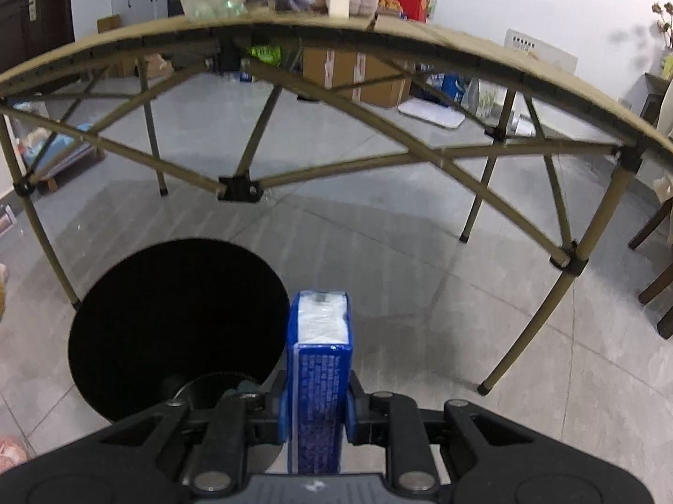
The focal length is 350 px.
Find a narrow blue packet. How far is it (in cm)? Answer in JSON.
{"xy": [318, 371], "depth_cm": 11.2}
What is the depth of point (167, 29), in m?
0.195
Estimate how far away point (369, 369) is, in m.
0.587
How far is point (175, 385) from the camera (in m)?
0.505
